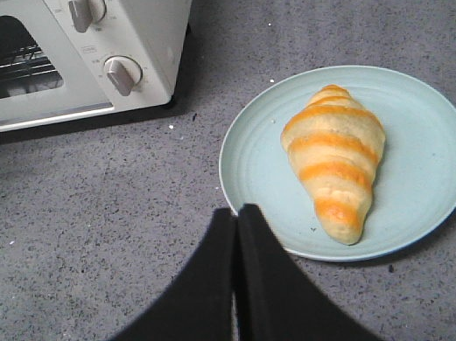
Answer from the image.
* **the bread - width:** 75 millimeters
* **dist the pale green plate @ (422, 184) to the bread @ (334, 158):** 73 millimeters
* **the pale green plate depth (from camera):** 331 millimeters
